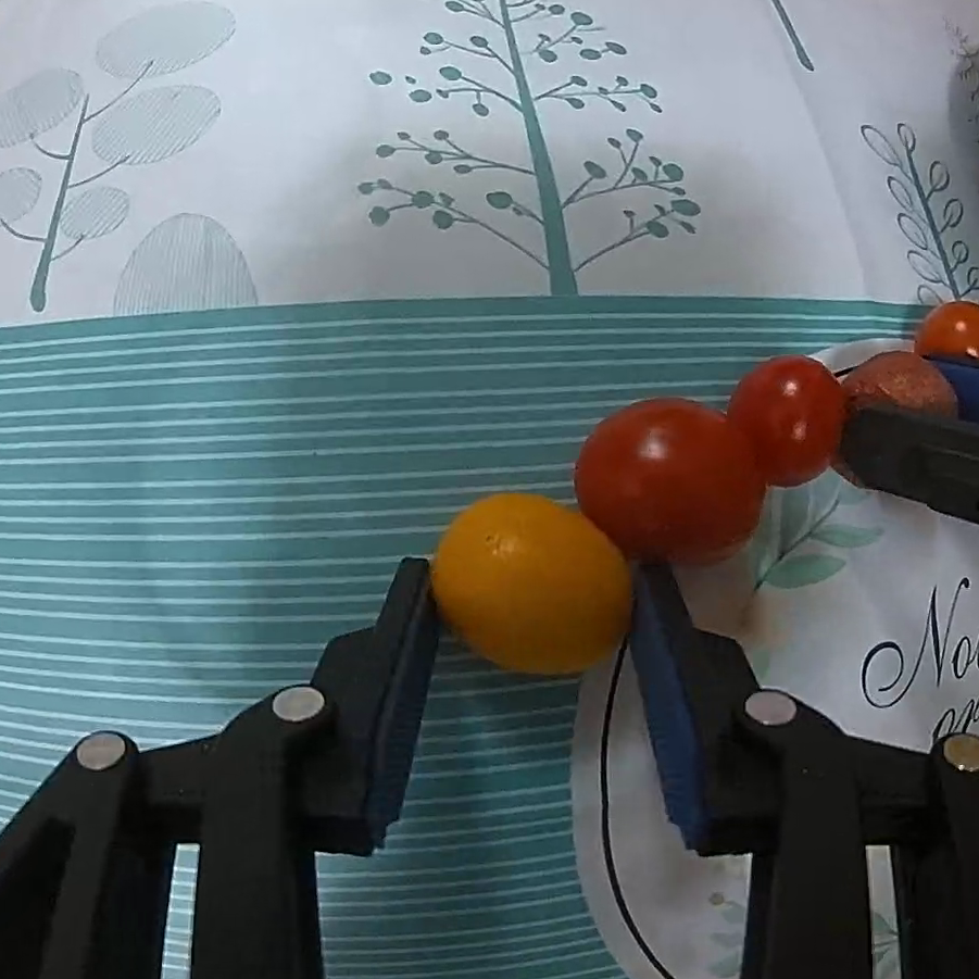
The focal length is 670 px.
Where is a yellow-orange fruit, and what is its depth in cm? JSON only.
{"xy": [531, 584], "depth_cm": 10.0}
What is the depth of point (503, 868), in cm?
11.1
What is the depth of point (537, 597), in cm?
9.9
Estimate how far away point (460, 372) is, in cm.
13.7
